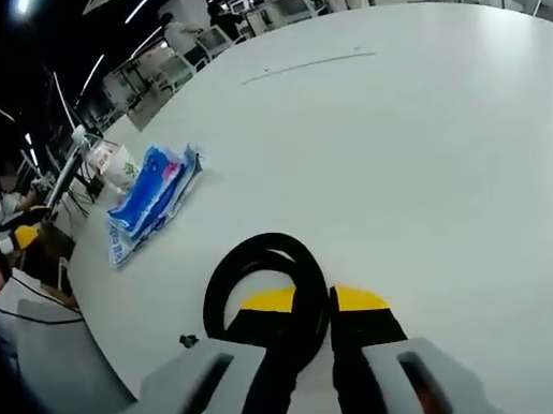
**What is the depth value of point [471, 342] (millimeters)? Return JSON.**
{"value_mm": 75}

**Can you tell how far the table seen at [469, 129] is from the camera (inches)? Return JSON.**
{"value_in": 5.7}

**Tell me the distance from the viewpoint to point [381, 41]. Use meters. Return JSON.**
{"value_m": 0.318}

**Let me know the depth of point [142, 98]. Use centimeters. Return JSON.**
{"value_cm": 433.9}

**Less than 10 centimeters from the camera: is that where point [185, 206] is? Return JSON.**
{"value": false}

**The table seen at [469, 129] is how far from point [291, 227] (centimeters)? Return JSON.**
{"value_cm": 19.0}

